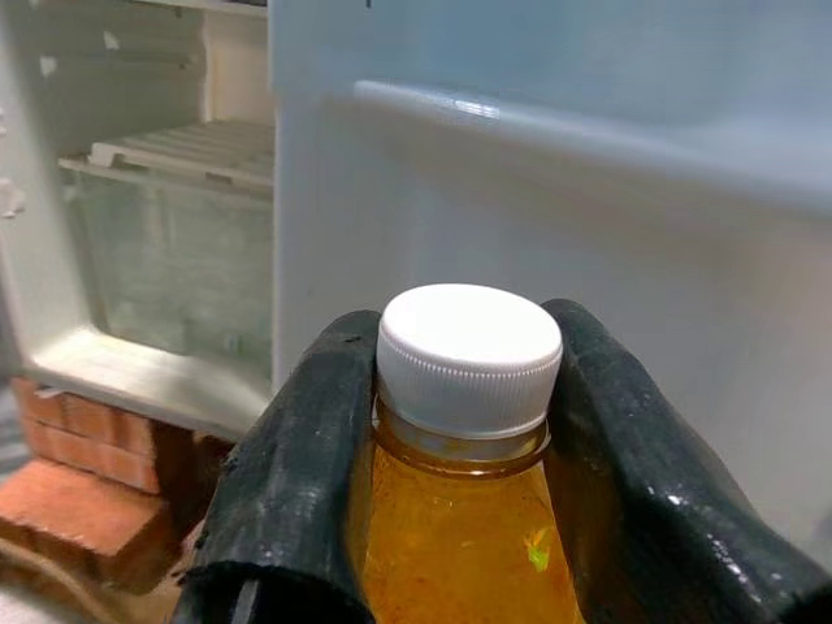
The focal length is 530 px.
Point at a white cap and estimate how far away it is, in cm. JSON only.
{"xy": [469, 354], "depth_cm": 7.0}
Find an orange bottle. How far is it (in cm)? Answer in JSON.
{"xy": [463, 549], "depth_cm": 8.2}
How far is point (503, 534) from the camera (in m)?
0.081
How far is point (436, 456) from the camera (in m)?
0.075
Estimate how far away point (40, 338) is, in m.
0.624
